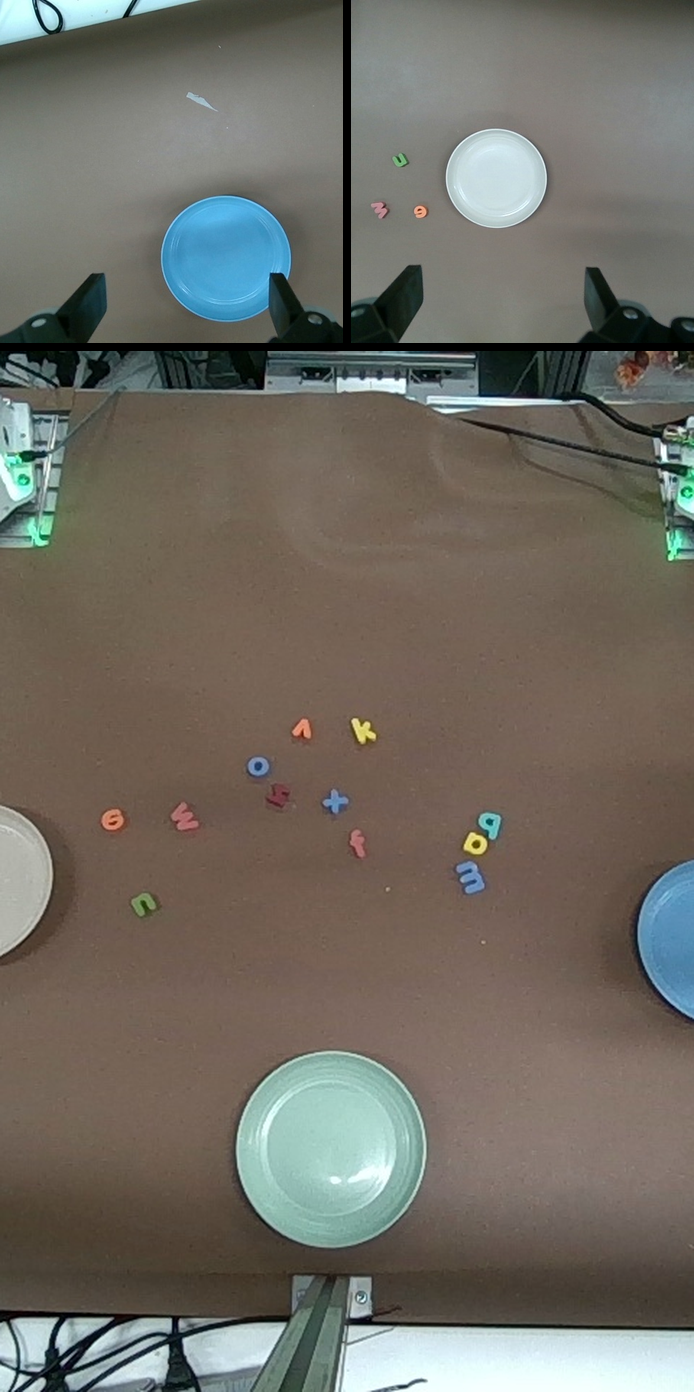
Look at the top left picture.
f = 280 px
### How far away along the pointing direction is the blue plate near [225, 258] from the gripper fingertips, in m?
0.269 m in the pointing direction.

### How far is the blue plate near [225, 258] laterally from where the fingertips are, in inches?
1.6 in right to line up with the blue plate near [225, 258].

